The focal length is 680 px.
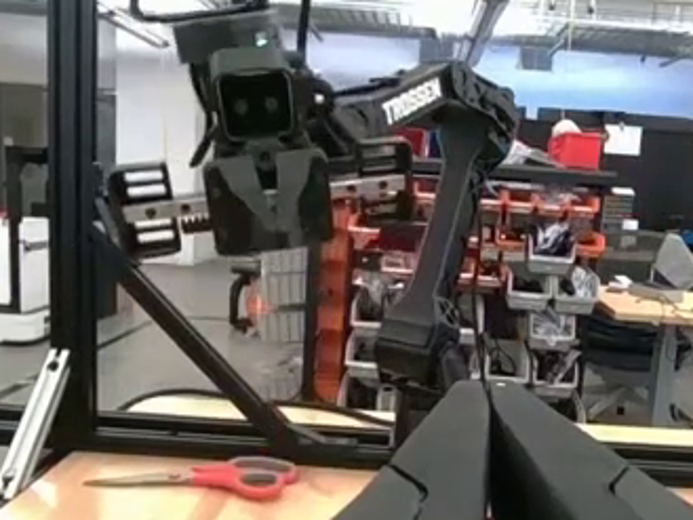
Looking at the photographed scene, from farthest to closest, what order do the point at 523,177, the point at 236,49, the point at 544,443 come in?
the point at 523,177 > the point at 236,49 > the point at 544,443

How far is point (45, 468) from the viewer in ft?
2.21

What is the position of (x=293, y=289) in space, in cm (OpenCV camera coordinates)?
(-19.6, 11.6, 268.1)

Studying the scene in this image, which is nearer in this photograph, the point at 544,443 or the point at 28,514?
the point at 544,443

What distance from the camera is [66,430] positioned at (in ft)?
2.31

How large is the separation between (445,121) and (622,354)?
2135 millimetres

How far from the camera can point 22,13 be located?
488.7 centimetres

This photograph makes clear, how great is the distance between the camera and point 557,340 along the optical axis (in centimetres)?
215.8

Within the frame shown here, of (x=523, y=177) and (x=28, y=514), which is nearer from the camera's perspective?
(x=28, y=514)

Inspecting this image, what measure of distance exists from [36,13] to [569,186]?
13.602ft

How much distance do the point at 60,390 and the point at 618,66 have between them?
15.713 ft

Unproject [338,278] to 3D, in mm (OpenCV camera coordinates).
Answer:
(-24, 70, 2482)

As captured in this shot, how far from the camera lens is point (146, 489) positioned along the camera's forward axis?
63.5cm

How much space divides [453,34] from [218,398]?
4.32 metres

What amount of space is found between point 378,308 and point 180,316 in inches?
65.19

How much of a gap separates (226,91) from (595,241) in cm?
191.5

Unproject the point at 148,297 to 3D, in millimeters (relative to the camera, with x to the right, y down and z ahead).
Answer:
(-193, 38, 696)

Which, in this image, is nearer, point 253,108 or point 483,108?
point 253,108

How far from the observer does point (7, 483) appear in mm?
625

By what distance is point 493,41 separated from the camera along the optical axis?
4738mm

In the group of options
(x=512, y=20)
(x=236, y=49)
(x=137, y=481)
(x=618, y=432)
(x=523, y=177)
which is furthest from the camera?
(x=512, y=20)

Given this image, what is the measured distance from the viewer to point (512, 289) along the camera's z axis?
217.2 cm

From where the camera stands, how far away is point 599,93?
4.71 meters
